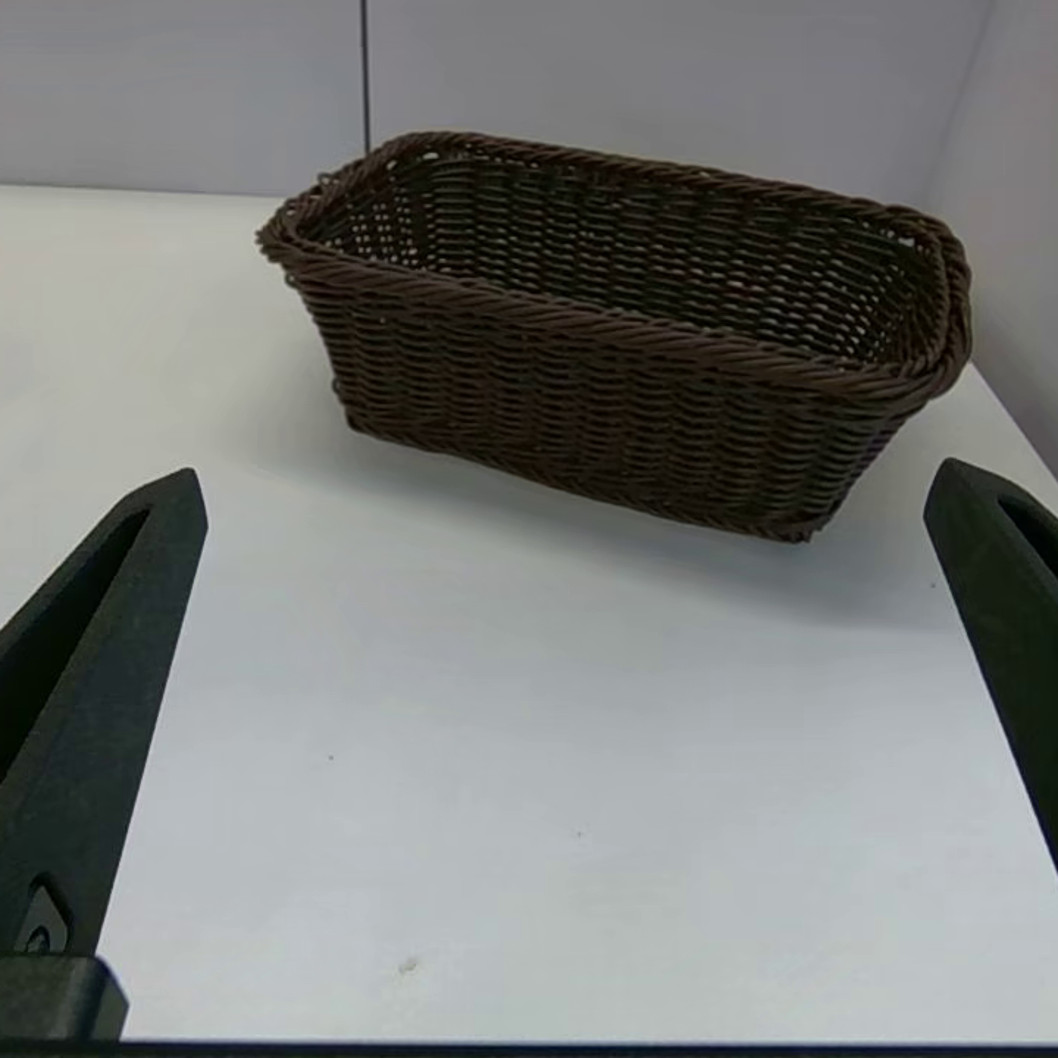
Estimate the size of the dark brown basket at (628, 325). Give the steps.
True span ≈ 26.3 cm
Opposite edges: (270, 262), (945, 393)
Span in the image = sqrt((945 - 270)^2 + (393 - 262)^2) = 688 px
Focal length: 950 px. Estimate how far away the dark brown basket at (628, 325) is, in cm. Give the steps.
Depth = focal length * true span / span in the image = 950 * 26.3 / 688 = 36.3 cm
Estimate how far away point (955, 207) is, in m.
0.625
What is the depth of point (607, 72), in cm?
63.3
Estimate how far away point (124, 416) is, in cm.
46.9
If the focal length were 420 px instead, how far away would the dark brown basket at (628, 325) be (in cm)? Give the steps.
Depth = focal length * true span / span in the image = 420 * 26.3 / 688 = 16.1 cm
